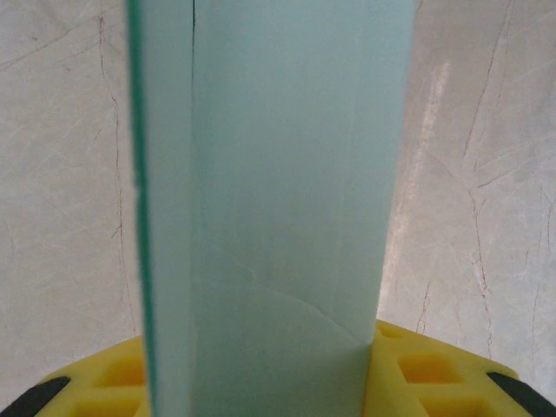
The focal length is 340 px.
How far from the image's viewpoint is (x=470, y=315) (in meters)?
0.181

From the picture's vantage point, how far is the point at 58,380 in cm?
6.2

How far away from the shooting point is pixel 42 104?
0.521ft

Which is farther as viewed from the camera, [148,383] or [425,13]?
[425,13]

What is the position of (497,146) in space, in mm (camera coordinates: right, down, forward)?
(114, -32, 171)

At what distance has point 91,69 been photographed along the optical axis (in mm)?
158

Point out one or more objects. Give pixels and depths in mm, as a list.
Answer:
- tall green wall (278,191): 59 mm

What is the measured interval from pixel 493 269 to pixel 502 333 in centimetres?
3.6

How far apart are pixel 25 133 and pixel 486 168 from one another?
0.745 ft

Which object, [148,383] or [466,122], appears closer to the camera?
[148,383]

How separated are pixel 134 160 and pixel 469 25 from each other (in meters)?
0.175

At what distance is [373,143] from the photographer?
0.204 ft

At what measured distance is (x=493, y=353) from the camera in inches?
7.24

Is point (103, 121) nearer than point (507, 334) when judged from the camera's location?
Yes

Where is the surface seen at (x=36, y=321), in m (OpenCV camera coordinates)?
(-0.120, 0.056, 0.171)

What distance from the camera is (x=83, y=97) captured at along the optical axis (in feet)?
0.523

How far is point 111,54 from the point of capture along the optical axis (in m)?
0.158

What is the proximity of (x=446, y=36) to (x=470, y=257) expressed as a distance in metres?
0.112
